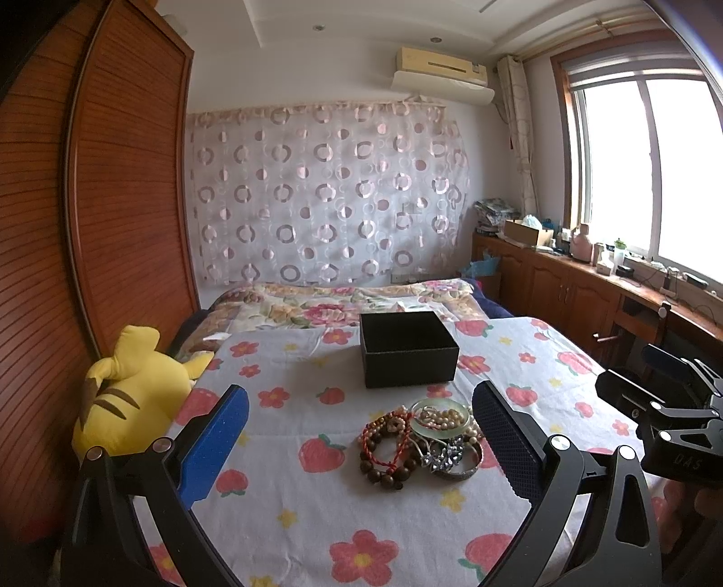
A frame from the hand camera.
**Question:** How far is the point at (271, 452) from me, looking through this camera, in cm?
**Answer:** About 26.0 centimeters.

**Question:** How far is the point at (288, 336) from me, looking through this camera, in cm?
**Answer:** About 50.5 centimeters.

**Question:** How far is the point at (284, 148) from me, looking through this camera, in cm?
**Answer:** About 180.8 centimeters.

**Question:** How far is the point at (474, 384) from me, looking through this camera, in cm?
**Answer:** About 36.3 centimeters.

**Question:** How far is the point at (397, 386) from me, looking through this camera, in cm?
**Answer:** About 36.9 centimeters.

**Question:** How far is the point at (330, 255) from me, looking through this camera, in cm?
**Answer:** About 218.1 centimeters.

